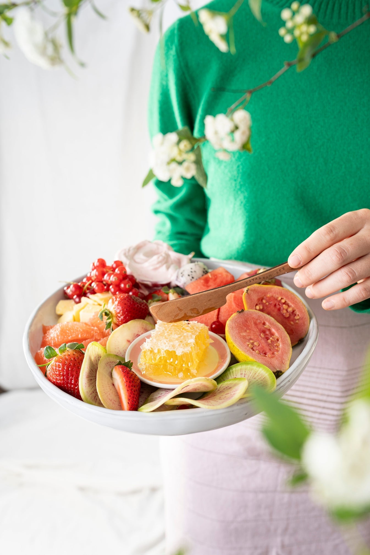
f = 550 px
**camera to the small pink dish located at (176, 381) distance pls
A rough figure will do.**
23in

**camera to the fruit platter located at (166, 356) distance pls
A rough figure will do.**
23in

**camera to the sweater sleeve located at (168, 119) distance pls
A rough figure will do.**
32in

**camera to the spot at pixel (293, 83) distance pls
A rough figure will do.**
29in

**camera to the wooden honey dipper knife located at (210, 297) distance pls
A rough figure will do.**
23in

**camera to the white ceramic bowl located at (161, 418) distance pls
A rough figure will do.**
20in

